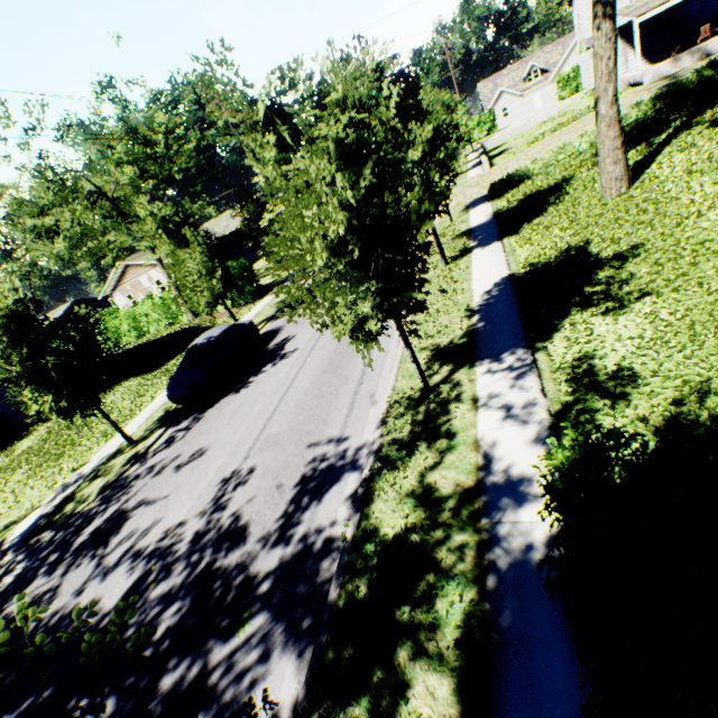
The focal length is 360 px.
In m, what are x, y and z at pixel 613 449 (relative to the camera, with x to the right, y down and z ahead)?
(2.18, 0.78, 3.08)

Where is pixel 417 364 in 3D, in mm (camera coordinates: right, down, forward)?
(1207, 103, 7359)

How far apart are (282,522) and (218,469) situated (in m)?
3.28

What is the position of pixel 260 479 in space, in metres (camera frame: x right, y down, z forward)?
(-2.18, 2.68, 7.98)

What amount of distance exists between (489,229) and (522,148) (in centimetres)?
2098

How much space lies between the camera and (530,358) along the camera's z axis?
7281 mm

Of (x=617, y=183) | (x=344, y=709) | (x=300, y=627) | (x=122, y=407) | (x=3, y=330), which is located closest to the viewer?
(x=344, y=709)

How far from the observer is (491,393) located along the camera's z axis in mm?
6914

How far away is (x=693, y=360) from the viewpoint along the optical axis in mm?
5414

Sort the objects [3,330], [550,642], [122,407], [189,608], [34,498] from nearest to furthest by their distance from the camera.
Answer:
[550,642]
[189,608]
[3,330]
[34,498]
[122,407]

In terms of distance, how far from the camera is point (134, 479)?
1065cm

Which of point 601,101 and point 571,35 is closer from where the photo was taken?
point 601,101

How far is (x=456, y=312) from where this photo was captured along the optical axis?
10.4 meters

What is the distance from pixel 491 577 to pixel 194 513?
6480 mm

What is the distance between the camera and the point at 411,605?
4.38 meters

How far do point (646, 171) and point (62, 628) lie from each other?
64.3ft

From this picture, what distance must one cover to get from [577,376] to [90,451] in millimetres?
17074

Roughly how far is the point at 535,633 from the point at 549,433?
2780mm

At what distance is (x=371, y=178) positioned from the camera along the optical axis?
5.08 metres

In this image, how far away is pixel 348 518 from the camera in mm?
5805

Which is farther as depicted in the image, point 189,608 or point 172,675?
point 189,608

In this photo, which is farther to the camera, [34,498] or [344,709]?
[34,498]

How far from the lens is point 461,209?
21500 mm
